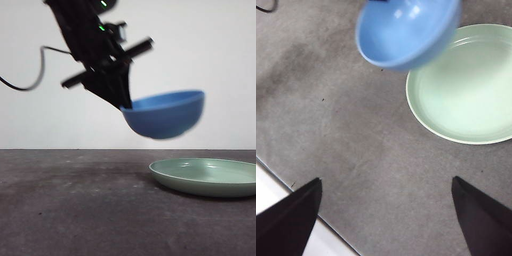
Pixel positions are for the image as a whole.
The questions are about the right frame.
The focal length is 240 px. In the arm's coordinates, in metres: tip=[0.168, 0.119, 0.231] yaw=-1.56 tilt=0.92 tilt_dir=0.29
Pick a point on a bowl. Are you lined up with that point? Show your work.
Bowl: at (406, 32)
Where the gripper would land if lowered vertically: (443, 229)
Error right in the picture ≈ -0.020 m
Error up in the picture ≈ 0.280 m
Picture right, in the arm's axes = (cos(yaw), sin(yaw)) = (cos(-1.56), sin(-1.56)) = (0.011, -1.000)
Picture up, in the arm's axes = (-sin(yaw), cos(yaw)) = (1.000, 0.011)
Move = error right × picture right + error up × picture up = -0.020 × (0.011, -1.000) + 0.280 × (1.000, 0.011) = (0.280, 0.023) m
Target = tip + move = (0.168, 0.119) + (0.280, 0.023) = (0.448, 0.142) m
Length of the move = √(0.280² + 0.023²) = 0.281 m
Lined up (within 0.02 m)? 0.281 ≥ 0.02, so no
